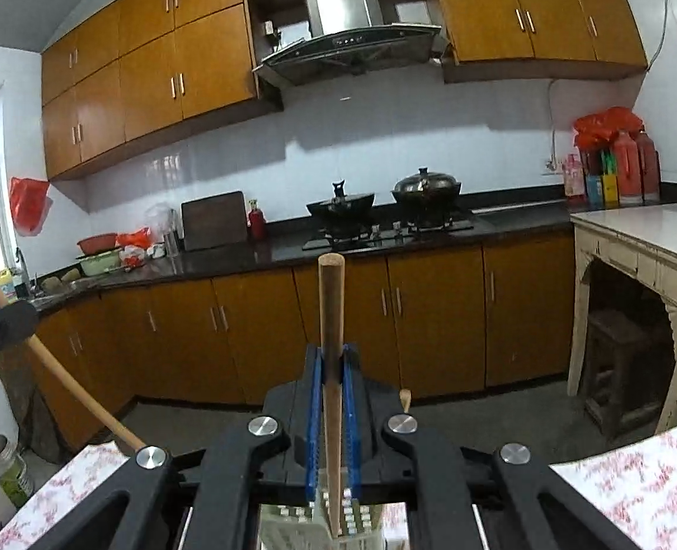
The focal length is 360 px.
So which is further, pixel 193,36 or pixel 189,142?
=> pixel 189,142
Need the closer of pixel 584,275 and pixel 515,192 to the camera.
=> pixel 584,275
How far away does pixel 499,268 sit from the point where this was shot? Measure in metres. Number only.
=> 1.33
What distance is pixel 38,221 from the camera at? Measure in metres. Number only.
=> 1.71
